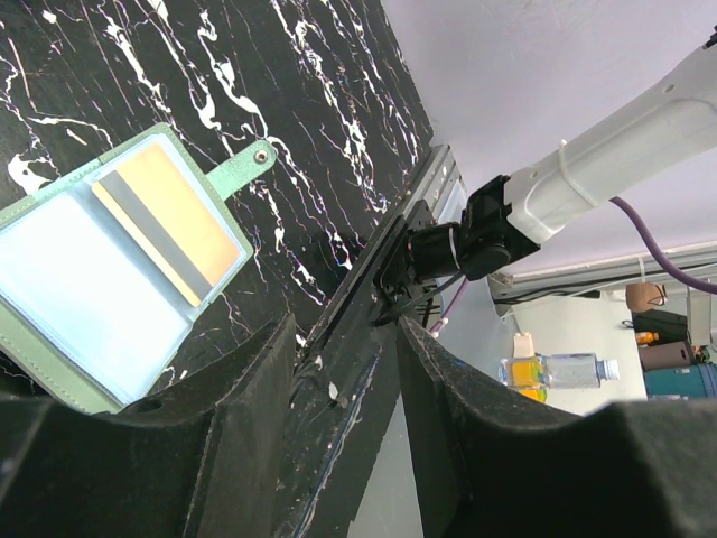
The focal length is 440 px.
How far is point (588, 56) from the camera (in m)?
0.589
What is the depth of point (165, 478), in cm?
5.3
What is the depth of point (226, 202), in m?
0.308
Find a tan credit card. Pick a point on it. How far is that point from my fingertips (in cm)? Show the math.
Where the fingertips would meet: at (344, 326), depth: about 14.9 cm
Tan credit card: at (148, 195), depth: about 24.4 cm
Forward = object depth - fingertip depth = 24.4 - 14.9 = 9.5 cm
Right of the fingertips: about -11.1 cm
Down from the fingertips: about -6.1 cm
Total distance = sqrt(forward^2 + right^2 + down^2) = sqrt(9.5^2 + (-11.1)^2 + (-6.1)^2) = 15.8 cm
